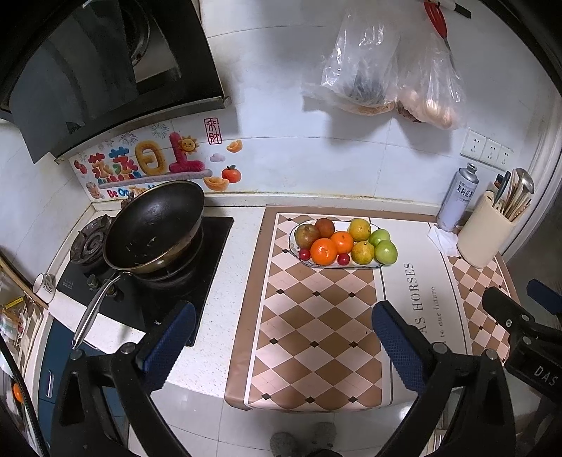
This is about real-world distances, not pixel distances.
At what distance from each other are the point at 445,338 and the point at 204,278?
61.5 centimetres

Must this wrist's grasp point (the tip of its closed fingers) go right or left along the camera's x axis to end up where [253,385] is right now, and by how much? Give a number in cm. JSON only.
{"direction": "left", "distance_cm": 5.7}

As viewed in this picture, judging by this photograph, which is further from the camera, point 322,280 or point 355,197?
point 355,197

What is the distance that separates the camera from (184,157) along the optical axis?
576 mm

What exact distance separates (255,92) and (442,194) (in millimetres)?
658

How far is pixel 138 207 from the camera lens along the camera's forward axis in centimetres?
53.5

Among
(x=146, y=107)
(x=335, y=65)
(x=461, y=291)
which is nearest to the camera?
(x=335, y=65)

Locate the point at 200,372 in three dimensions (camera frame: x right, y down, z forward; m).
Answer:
(-0.170, 0.275, 0.356)

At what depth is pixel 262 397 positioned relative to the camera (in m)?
0.324

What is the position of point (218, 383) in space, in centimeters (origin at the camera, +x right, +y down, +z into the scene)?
(-12.7, 28.7, 34.2)

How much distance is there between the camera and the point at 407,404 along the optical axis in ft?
0.937

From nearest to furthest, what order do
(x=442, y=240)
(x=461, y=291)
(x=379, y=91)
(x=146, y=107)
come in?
1. (x=379, y=91)
2. (x=146, y=107)
3. (x=461, y=291)
4. (x=442, y=240)

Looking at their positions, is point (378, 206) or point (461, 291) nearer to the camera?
point (461, 291)

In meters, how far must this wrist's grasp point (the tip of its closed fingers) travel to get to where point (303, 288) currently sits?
0.366

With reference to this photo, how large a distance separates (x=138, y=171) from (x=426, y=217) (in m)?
1.027

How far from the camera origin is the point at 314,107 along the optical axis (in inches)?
17.41

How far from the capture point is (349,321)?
0.421 meters

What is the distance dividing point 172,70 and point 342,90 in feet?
1.157

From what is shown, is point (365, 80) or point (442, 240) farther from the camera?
point (442, 240)

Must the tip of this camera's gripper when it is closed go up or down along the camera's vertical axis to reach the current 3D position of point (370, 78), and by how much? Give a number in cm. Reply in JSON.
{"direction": "up", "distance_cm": 32.6}

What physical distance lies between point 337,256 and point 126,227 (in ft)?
1.954

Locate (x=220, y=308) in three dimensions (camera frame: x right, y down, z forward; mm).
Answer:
(-143, 159, 456)

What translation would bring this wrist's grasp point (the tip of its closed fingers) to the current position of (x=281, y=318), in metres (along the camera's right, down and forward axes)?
(-0.001, 0.136, 0.307)

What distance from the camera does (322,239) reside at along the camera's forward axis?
49.1 centimetres

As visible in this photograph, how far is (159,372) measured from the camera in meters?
0.067

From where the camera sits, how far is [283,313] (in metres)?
0.446

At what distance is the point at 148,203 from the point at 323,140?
0.533 metres
